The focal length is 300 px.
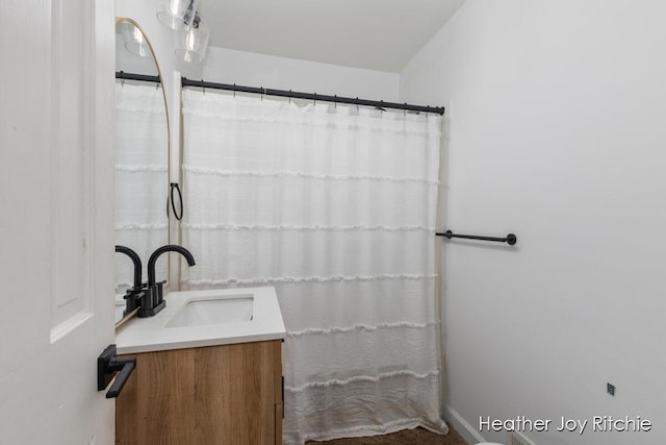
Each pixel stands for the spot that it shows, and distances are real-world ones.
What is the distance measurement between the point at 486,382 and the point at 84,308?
1728 mm

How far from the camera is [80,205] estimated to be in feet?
1.63

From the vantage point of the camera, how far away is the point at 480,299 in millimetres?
1581

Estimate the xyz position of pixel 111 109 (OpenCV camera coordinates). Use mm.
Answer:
(-450, -229, 606)

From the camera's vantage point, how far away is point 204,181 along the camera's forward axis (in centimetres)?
154

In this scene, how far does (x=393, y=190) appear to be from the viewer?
5.87 feet

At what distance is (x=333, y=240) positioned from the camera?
1730 millimetres

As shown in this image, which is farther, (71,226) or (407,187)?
(407,187)

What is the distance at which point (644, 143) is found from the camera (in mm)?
901

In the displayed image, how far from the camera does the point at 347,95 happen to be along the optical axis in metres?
2.40

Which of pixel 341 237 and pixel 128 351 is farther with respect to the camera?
pixel 341 237

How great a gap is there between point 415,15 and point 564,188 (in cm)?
136

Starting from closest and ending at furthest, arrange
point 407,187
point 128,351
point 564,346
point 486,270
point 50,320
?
point 50,320
point 128,351
point 564,346
point 486,270
point 407,187

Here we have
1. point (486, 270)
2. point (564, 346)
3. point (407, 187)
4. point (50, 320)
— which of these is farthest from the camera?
point (407, 187)

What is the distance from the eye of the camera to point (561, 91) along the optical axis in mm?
1160

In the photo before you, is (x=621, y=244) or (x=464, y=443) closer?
(x=621, y=244)

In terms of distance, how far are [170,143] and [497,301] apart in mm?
1803

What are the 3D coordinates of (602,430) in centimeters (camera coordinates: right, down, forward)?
(92, 71, 102)

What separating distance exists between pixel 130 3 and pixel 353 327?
5.82 ft

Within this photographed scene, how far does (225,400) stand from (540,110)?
5.29 feet

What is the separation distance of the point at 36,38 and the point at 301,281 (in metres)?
1.45

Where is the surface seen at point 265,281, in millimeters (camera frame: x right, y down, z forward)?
(-371, 327, 1645)

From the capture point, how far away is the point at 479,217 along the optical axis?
1.59 m
